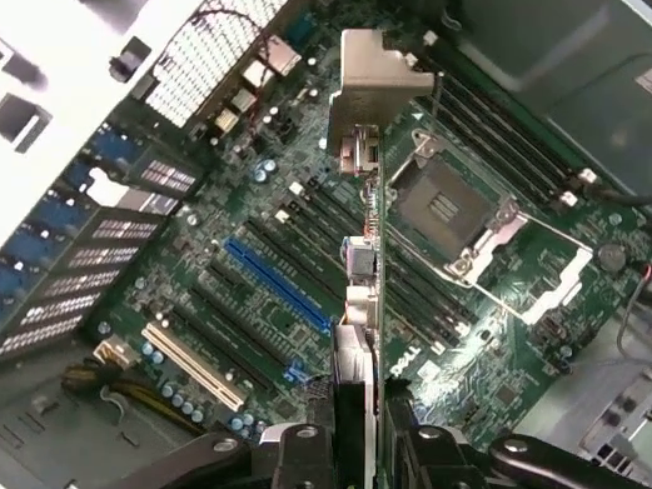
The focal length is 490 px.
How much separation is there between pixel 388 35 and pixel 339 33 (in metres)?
0.034

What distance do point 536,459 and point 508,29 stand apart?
0.269 m

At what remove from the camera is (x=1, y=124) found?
1.090ft

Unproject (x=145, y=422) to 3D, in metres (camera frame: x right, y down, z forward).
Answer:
(-0.119, 0.118, 0.323)

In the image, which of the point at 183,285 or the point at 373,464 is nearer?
the point at 373,464

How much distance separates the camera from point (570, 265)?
0.300m

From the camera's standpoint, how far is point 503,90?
0.346 metres

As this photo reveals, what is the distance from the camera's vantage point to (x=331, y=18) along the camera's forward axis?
0.348m

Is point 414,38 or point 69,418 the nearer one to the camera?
point 69,418

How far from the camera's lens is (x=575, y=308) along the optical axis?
1.134 ft

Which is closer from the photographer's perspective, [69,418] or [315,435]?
[315,435]

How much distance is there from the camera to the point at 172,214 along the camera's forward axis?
34.7cm

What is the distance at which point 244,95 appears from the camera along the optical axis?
1.092ft

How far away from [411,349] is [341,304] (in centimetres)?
5.9

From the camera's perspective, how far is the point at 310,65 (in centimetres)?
34.7

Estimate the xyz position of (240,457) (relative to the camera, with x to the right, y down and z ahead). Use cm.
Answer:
(-1.7, 4.2, 9.7)

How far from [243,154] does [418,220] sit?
13.2 cm

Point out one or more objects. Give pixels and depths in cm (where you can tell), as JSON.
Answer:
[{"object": "gpu", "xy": [356, 322]}, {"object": "CPU socket", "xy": [444, 209], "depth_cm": 34.7}]
